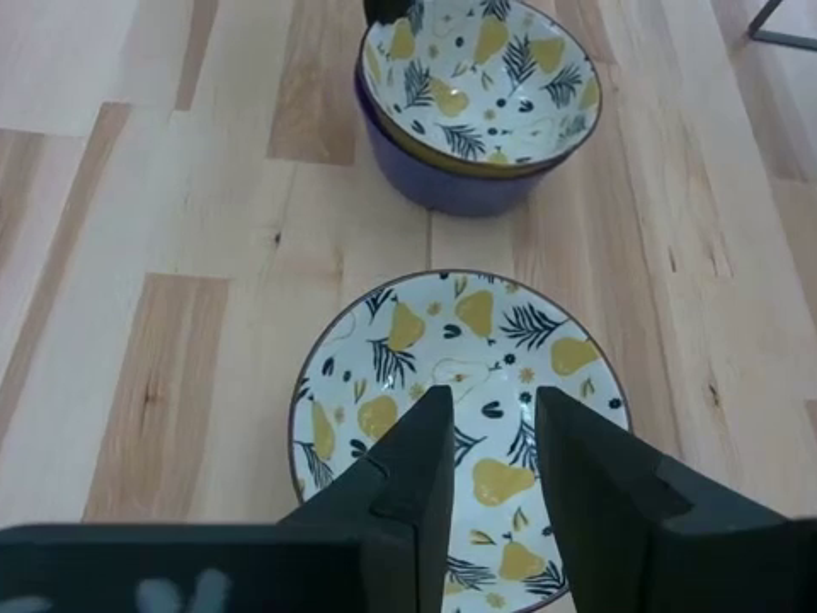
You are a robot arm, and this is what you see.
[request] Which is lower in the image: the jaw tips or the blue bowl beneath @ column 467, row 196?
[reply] The jaw tips
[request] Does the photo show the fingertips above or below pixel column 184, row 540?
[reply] Above
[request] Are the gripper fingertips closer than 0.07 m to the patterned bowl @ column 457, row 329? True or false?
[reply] False
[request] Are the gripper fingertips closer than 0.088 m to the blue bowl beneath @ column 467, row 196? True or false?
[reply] False
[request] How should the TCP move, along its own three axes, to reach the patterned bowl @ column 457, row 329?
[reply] Left 0.004 m, down 0.034 m, forward 0.120 m
